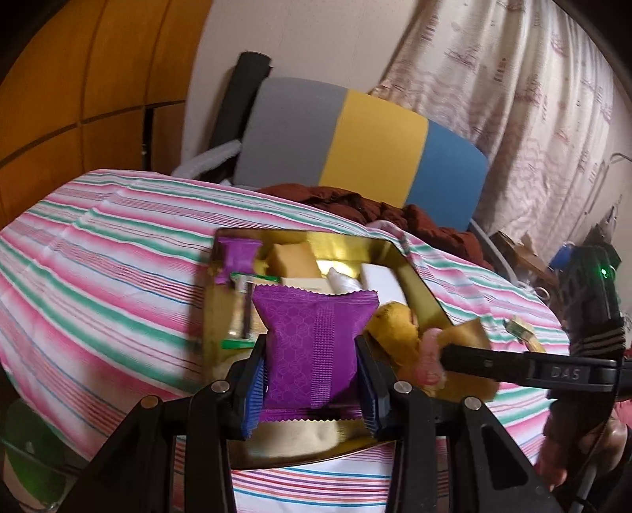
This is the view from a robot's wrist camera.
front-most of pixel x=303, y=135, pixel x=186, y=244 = Pixel x=186, y=244.
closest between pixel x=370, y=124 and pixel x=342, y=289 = Pixel x=342, y=289.
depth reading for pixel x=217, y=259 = 267 mm.
